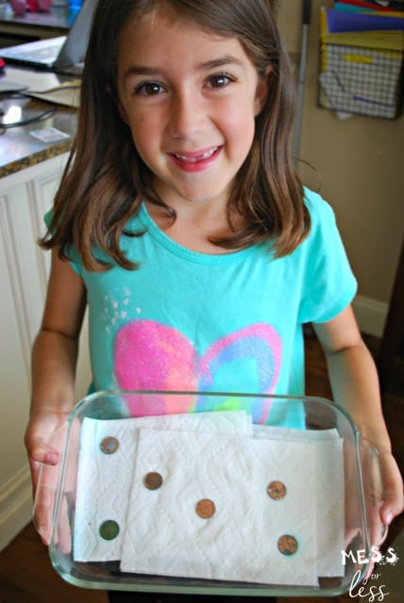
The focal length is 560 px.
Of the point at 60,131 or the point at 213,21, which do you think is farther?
the point at 60,131

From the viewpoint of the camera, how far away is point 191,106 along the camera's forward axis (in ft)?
2.08

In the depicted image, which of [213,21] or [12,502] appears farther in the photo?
[12,502]

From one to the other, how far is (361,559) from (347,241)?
1665mm

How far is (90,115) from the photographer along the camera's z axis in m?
0.78

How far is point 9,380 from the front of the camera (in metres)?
1.32

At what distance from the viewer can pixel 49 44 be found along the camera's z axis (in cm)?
189

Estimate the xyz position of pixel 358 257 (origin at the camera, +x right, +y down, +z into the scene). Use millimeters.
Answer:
(597, -167, 2148)

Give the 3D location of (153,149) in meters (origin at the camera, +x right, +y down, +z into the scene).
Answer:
(-0.06, -0.18, 0.68)

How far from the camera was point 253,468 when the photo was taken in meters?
0.69

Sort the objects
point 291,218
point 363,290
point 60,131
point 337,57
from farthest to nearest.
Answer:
point 363,290 → point 337,57 → point 60,131 → point 291,218

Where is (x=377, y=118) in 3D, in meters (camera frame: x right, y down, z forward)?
(0.58, -0.60, 1.86)

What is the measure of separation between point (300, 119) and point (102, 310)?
143 centimetres

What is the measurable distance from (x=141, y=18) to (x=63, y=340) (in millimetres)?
471

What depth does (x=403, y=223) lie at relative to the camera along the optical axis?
6.49 feet

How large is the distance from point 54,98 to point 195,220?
824 millimetres

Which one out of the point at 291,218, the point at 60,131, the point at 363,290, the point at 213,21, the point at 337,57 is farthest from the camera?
the point at 363,290

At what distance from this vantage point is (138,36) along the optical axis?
2.04 feet

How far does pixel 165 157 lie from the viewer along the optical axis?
690 millimetres

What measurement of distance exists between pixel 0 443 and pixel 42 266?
433 mm

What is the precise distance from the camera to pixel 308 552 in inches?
24.8

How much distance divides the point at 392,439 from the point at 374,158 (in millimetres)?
934
